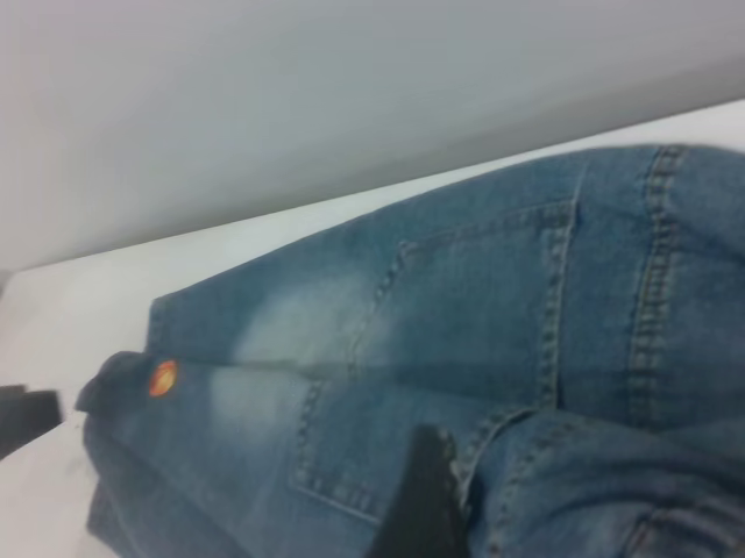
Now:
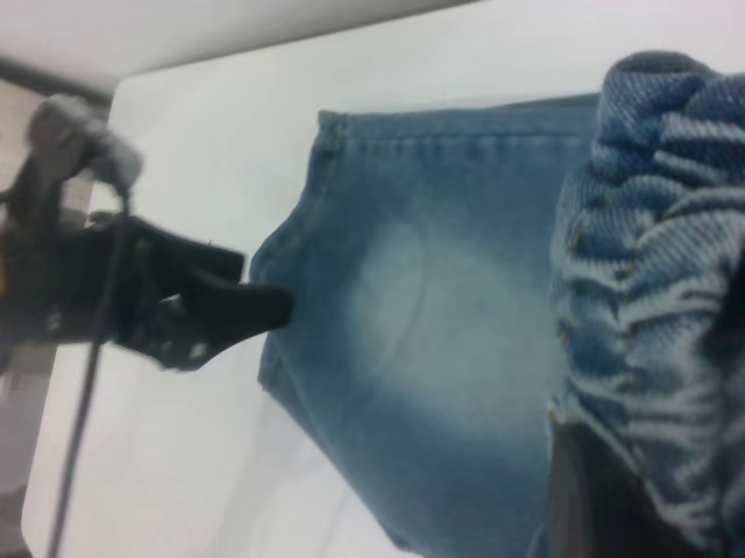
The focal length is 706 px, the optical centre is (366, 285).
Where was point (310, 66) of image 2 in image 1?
[195, 249]
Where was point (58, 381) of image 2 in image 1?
out of view
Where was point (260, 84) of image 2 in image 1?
[148, 265]
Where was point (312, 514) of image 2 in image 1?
out of view
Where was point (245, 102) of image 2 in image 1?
[132, 282]
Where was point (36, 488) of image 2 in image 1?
out of view
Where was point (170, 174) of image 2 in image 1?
[51, 353]
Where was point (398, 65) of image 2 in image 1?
[271, 246]
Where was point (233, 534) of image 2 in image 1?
out of view
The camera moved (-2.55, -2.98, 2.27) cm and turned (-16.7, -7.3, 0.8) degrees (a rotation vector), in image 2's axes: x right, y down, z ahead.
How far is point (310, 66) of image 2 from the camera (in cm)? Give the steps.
Same point in image 1: (195, 249)
Lens distortion: small
With the camera's turn undone = (195, 249) rotated by (16.7, 7.3, -0.8) degrees = (279, 38)
Parallax in x = 279 − 310 = -31 px
Pixels from centre = 279 − 366 = -87 px
Depth = (focal length × move right − pixels from centre × move ahead) ÷ parallax = (706 × (-2.55) − (-87) × 2.27) ÷ (-31) = (-1800.3 − (-197.49)) ÷ (-31) = -1602.81 ÷ (-31) = 51.7 cm
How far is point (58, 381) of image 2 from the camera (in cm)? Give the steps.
Same point in image 1: out of view, so can't triangulate
Depth ≈ 89.2 cm
